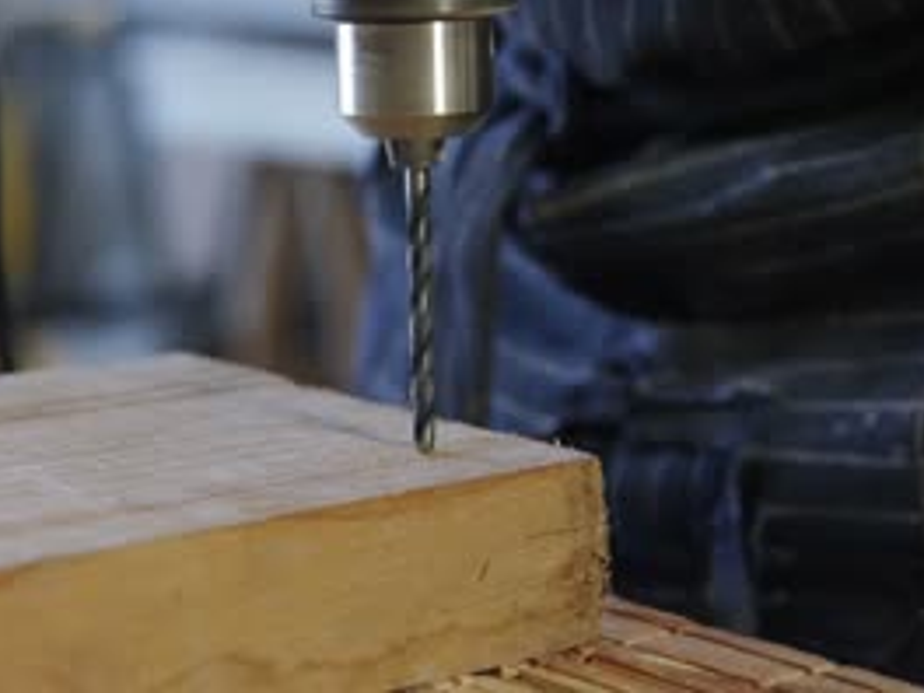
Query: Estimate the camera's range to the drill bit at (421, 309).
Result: Around 772 mm.
